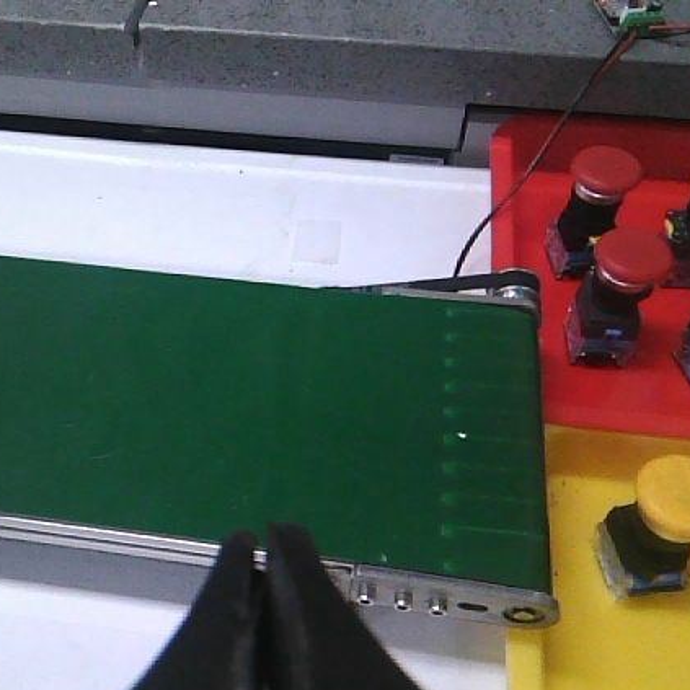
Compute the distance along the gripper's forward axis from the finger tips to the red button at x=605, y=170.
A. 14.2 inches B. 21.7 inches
A
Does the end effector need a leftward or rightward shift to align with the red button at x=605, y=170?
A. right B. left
A
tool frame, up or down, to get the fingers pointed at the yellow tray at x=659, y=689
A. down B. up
A
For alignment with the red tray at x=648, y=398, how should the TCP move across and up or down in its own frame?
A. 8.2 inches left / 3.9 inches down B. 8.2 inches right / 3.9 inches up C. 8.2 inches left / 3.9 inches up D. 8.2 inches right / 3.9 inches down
D
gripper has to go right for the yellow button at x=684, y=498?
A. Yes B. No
A
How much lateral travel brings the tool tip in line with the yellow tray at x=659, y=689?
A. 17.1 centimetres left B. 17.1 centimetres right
B
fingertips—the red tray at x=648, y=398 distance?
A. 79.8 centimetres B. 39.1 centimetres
B
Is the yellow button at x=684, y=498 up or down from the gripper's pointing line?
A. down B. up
A
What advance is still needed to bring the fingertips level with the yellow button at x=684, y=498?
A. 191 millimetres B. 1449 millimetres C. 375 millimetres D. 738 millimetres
A
